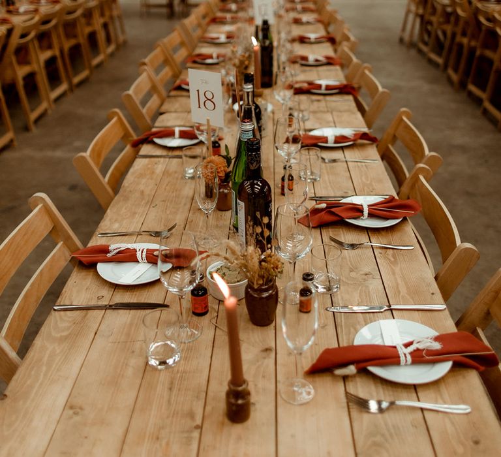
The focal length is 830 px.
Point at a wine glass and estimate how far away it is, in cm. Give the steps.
Position in the image: (298, 337)
Endpoints: (297, 404), (299, 283)
Size in the image = sqrt((299 - 297)^2 + (404 - 283)^2) = 121 px
True size: about 19.8 cm
Depth = focal length * true size / size in the image = 830 * 19.8 / 121 = 135.8 cm
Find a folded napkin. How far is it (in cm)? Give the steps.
Position in the image: (409, 354)
Endpoints: (306, 371), (491, 348)
Size in the image = sqrt((491 - 306)^2 + (371 - 348)^2) = 186 px
True size: about 32.1 cm
Depth = focal length * true size / size in the image = 830 * 32.1 / 186 = 143.2 cm
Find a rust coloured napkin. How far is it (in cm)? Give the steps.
Position in the image: (132, 254)
Endpoints: (72, 253), (195, 256)
Size in the image = sqrt((195 - 72)^2 + (256 - 253)^2) = 123 px
True size: about 25.0 cm
Depth = focal length * true size / size in the image = 830 * 25.0 / 123 = 168.7 cm
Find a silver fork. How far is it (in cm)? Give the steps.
Position in the image: (417, 405)
Endpoints: (348, 399), (470, 410)
Size in the image = sqrt((470 - 348)^2 + (410 - 399)^2) = 122 px
True size: about 20.1 cm
Depth = focal length * true size / size in the image = 830 * 20.1 / 122 = 136.7 cm
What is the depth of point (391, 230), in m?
1.827
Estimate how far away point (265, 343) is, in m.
1.482
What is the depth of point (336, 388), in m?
1.394
